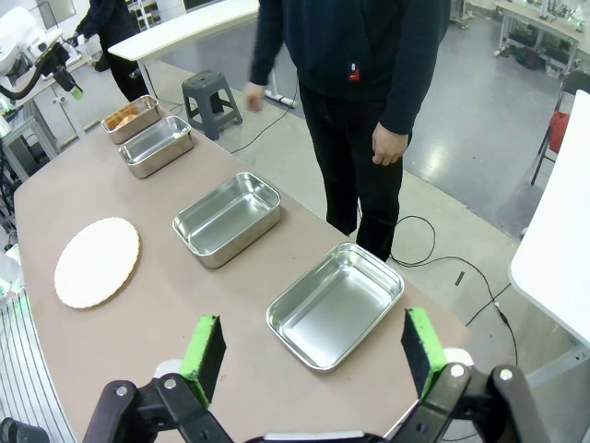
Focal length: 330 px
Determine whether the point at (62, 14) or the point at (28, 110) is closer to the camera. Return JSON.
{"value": "point at (28, 110)"}

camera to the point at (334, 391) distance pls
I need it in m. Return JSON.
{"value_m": 0.42}

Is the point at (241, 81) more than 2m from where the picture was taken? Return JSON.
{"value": true}

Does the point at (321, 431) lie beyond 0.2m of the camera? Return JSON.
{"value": true}

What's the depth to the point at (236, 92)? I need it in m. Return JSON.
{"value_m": 2.82}

